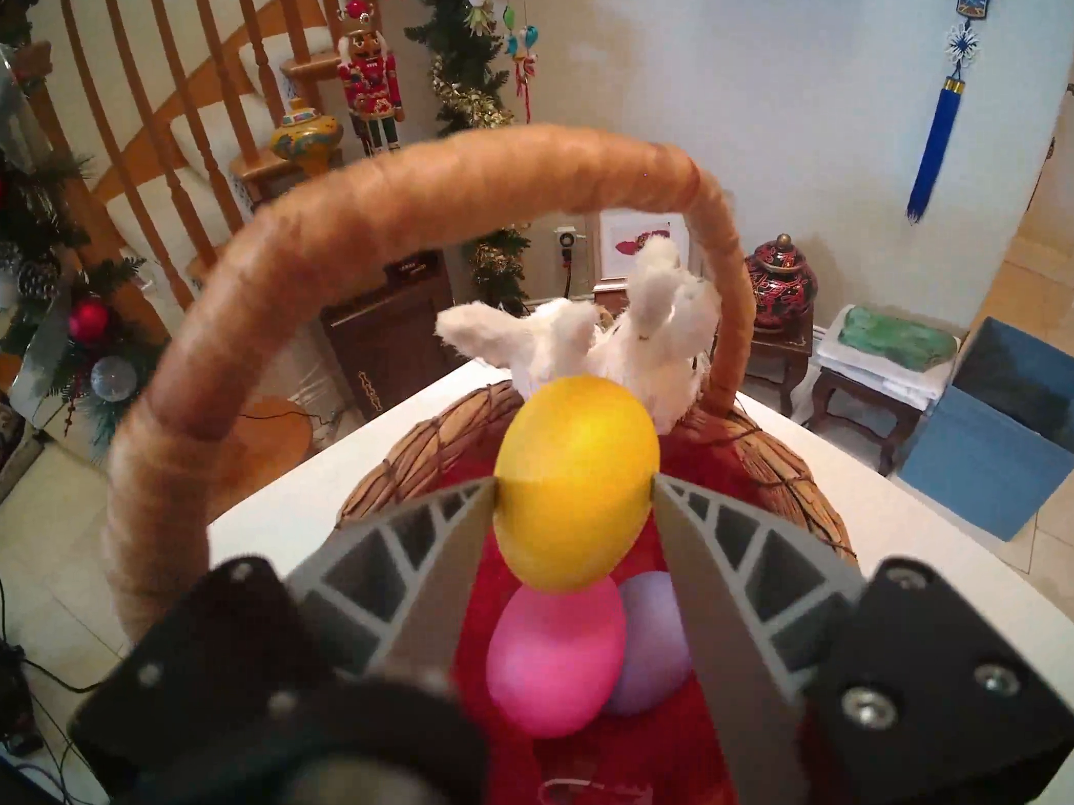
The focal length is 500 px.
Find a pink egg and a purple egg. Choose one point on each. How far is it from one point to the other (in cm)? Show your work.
Pink egg: pixel (554, 654), depth ≈ 13.4 cm
Purple egg: pixel (651, 641), depth ≈ 15.5 cm
Offset across the image ≈ 3.2 cm
Depth offset = 15.5 - 13.4 = 2.1 cm
Straight-line distance = sqrt(offset across the image^2 + depth offset^2) = sqrt(3.2^2 + 2.1^2) = 3.8 cm
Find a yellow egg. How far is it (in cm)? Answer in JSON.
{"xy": [575, 482], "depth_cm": 11.7}
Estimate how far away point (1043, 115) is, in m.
0.846
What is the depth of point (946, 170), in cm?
104.7
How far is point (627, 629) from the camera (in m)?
0.159
